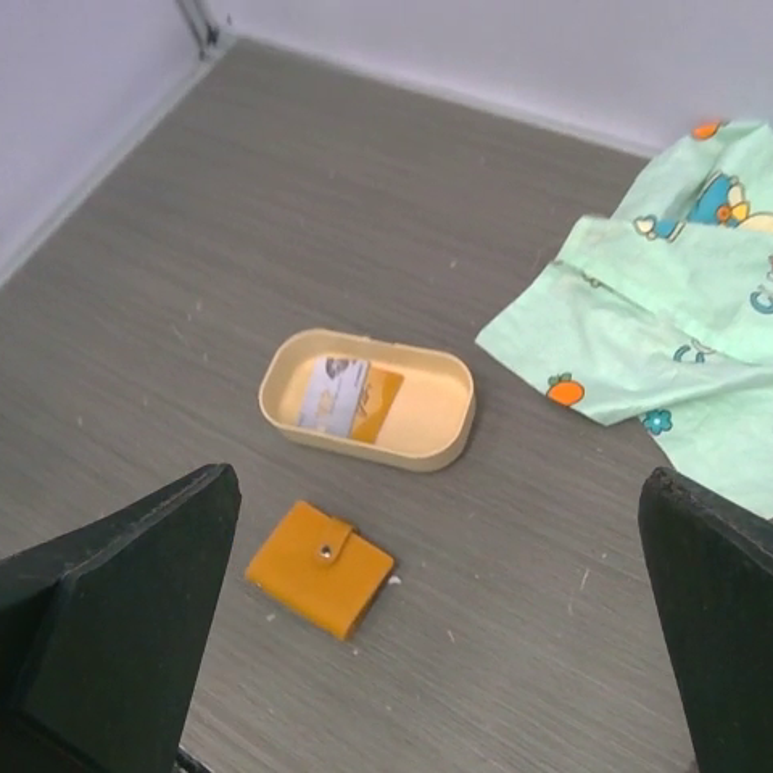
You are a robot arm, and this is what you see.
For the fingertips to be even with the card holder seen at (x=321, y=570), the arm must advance 171 mm.
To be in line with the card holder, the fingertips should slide 98 mm to the left.
